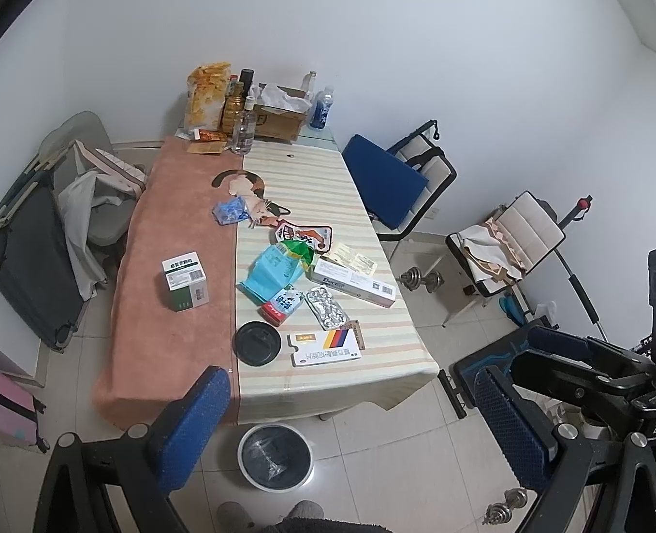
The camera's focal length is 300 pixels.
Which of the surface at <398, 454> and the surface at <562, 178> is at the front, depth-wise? The surface at <398, 454>.
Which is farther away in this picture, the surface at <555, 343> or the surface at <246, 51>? The surface at <246, 51>.
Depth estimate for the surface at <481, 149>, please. About 150.3 centimeters.
